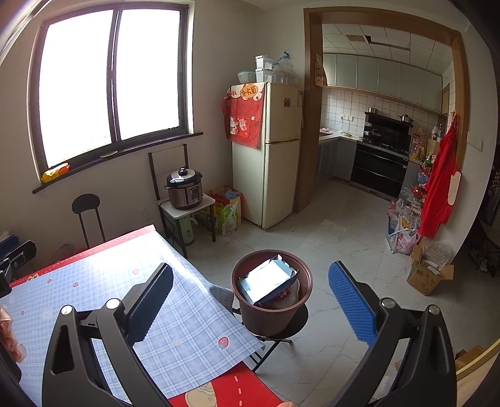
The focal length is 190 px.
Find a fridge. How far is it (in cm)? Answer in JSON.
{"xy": [264, 172], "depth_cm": 162.2}
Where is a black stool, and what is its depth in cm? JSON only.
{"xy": [297, 322], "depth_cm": 67.3}
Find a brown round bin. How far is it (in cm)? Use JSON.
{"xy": [261, 321], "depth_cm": 52.8}
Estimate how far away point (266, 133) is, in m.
1.45
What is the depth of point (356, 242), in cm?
173.1
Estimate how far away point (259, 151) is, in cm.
157.3
